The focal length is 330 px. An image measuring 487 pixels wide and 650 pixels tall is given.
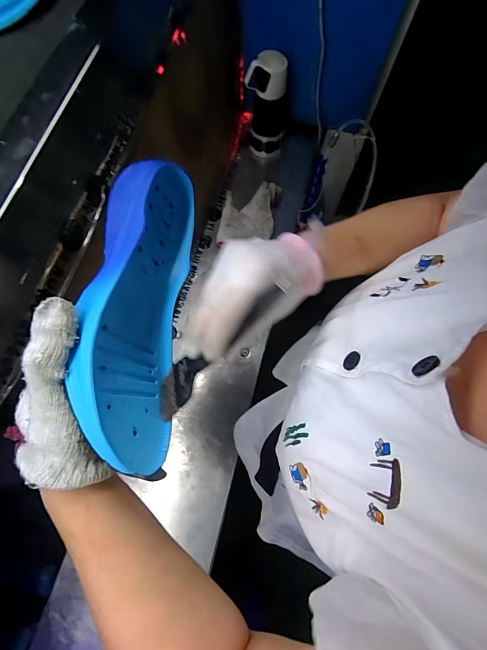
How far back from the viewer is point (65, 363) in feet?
0.725

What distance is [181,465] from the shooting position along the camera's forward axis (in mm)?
589

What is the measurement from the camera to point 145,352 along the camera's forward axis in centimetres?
29.3

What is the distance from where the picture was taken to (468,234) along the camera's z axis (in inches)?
9.81

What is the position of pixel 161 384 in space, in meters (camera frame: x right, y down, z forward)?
(-0.073, 0.053, 0.298)

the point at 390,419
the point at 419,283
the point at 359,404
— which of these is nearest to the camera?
the point at 390,419

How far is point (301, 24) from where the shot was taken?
0.770 meters

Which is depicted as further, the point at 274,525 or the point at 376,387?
the point at 274,525

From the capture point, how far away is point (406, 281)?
10.81 inches

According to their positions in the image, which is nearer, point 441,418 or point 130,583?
point 441,418

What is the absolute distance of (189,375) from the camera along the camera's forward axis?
0.285m

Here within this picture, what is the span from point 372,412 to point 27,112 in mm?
381

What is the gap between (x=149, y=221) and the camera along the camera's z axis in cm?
30.4

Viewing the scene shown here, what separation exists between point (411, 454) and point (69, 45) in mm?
452

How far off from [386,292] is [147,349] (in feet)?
0.696

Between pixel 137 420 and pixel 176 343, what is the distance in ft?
1.313

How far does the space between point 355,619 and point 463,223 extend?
26.7cm

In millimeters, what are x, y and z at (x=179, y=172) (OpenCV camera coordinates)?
(-59, -141, 308)

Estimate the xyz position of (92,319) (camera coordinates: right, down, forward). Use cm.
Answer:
(-10.5, -0.4, 23.2)

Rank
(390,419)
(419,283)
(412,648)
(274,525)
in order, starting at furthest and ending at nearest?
(274,525) > (419,283) > (390,419) > (412,648)

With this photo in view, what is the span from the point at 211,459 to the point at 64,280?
398mm

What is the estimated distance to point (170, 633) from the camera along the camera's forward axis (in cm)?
21.3

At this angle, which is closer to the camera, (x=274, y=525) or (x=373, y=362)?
(x=373, y=362)
